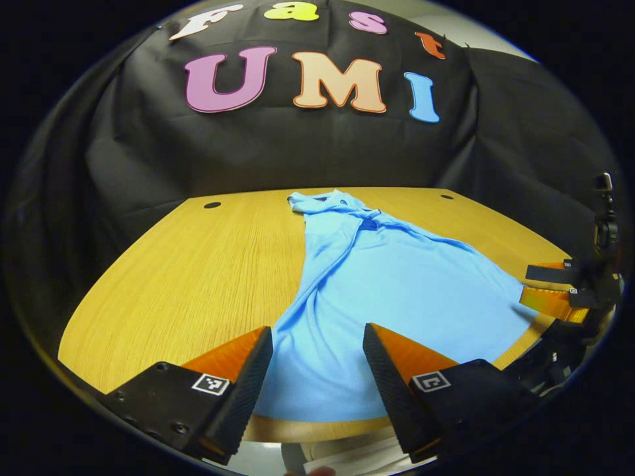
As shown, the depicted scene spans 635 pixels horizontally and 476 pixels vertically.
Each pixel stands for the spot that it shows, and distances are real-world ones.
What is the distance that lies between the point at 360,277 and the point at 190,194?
0.69m

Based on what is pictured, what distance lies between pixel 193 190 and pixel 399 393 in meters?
0.81

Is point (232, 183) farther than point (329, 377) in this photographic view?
Yes

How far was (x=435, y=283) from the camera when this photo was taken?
0.25 meters

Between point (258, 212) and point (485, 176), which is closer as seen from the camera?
point (258, 212)

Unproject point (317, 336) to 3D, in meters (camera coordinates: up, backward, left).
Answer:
(-0.106, -0.179, 0.000)

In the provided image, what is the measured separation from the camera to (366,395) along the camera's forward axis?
120 millimetres

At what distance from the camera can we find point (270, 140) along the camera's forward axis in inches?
24.30

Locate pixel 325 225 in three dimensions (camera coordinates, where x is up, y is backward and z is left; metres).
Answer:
(0.027, -0.384, -0.015)

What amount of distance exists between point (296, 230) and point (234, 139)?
466 mm

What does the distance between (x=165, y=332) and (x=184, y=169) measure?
0.66 metres

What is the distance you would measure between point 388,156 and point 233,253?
650 mm

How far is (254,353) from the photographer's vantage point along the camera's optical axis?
0.10m

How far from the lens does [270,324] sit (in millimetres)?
200

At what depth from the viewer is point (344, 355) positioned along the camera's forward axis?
0.16 metres

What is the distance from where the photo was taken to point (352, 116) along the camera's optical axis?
0.60 meters

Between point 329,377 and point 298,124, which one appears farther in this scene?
point 298,124

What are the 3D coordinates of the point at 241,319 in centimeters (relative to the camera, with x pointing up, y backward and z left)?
(-10.0, -20.3, 8.2)

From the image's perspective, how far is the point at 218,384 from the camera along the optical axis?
0.06m

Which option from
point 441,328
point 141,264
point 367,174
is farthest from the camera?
point 367,174

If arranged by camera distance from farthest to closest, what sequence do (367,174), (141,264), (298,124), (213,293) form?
(367,174)
(298,124)
(141,264)
(213,293)

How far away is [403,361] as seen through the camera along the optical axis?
86mm

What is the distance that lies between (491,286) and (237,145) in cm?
77.4
